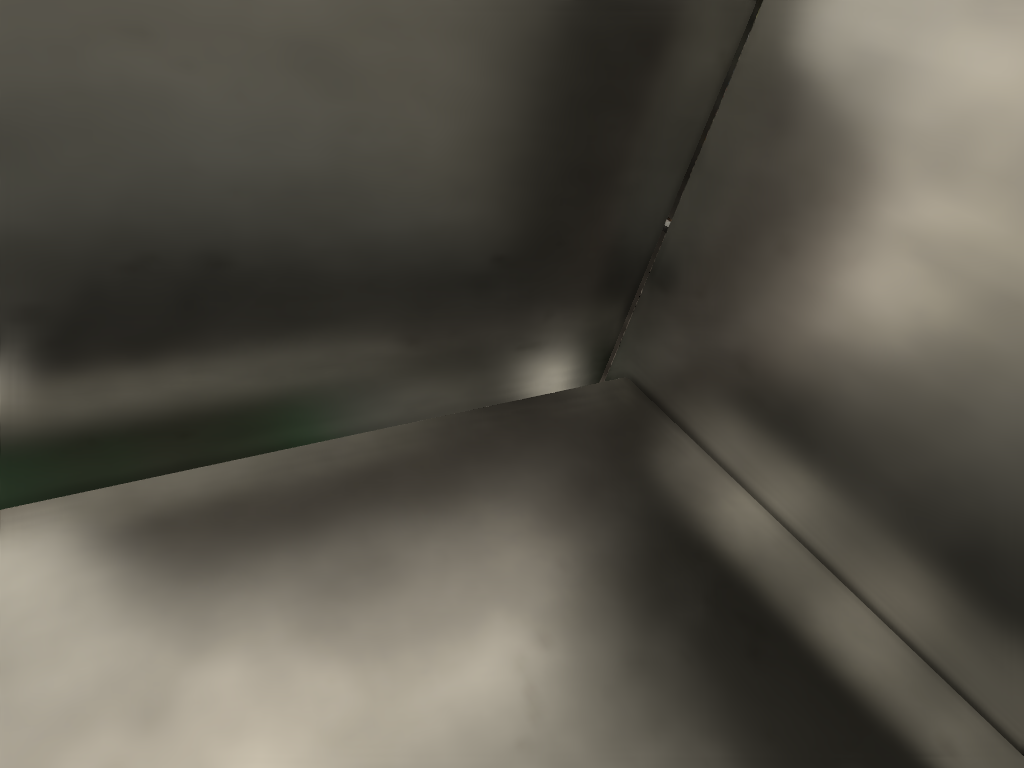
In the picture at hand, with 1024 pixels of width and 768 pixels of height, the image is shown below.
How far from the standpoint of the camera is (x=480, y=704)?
0.707 feet

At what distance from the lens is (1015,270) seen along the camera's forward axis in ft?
0.750

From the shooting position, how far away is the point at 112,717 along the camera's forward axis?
0.186 meters

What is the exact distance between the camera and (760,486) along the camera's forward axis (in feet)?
1.132

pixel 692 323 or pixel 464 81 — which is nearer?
pixel 464 81

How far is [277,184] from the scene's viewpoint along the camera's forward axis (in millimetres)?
232

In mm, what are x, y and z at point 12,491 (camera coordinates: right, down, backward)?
(-231, 50, -256)

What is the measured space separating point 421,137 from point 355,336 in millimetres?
109

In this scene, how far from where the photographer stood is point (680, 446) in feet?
1.222

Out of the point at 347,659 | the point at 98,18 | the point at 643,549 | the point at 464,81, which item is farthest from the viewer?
the point at 643,549

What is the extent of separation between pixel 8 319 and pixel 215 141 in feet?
0.345

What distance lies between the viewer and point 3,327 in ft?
0.700

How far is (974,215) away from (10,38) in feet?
1.174

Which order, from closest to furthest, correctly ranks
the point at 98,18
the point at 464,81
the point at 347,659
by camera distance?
1. the point at 98,18
2. the point at 347,659
3. the point at 464,81

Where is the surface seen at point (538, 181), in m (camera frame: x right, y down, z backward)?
(0.014, -0.110, -0.300)

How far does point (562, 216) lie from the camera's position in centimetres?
32.4

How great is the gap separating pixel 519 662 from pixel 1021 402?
0.238 m

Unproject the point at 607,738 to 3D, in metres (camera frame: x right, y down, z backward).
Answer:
(0.037, 0.139, -0.216)

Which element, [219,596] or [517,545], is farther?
[517,545]

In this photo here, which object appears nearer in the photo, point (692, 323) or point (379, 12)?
point (379, 12)

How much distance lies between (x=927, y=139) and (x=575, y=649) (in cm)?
27.4

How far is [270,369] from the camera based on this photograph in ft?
0.941

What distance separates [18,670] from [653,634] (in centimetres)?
24.5
